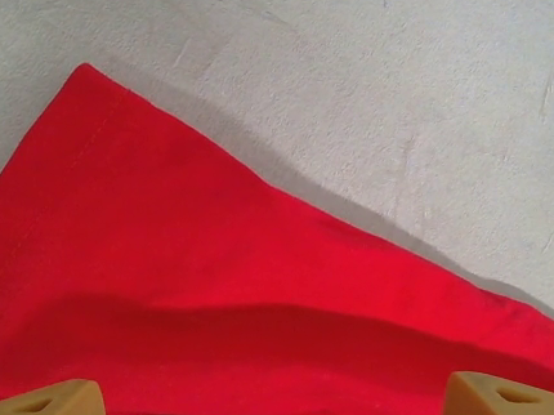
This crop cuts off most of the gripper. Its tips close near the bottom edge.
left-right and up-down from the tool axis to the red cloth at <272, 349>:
0.001 m right, 0.040 m down
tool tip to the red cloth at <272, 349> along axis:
0.059 m
